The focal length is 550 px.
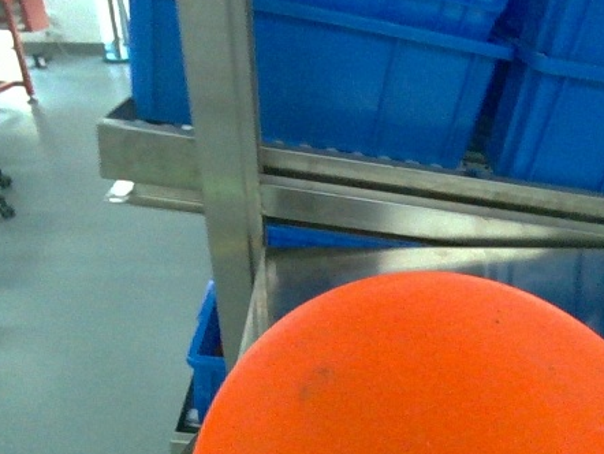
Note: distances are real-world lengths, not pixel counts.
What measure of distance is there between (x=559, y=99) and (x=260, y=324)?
1.457ft

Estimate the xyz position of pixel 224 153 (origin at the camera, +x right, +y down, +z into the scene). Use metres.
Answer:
(-0.081, -0.077, 0.602)

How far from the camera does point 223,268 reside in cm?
67.1

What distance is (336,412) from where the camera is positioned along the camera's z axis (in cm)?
6.5

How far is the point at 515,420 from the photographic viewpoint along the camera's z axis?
0.202 ft

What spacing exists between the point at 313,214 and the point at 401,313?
580 millimetres

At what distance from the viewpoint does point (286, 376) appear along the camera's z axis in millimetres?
71

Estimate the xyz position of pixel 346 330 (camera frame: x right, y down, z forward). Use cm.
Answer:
(0.6, 1.4, 7.3)

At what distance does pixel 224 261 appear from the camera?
66.9 cm

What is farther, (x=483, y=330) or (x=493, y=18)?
(x=493, y=18)

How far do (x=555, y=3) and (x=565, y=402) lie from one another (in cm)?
66.2

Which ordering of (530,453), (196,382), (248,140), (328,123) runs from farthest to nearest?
(196,382), (328,123), (248,140), (530,453)

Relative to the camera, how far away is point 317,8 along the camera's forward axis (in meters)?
0.658

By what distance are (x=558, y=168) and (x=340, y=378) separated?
2.322 feet

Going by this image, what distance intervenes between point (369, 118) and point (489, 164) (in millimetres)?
179

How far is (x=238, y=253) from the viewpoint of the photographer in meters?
0.664

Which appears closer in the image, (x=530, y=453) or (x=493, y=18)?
(x=530, y=453)

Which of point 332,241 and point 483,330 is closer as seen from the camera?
point 483,330

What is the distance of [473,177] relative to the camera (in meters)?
0.679

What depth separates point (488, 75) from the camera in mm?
691

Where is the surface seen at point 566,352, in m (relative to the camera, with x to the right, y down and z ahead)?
(0.035, 0.016, 0.068)

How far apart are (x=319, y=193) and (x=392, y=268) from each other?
0.122 m

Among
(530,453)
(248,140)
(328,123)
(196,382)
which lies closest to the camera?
(530,453)
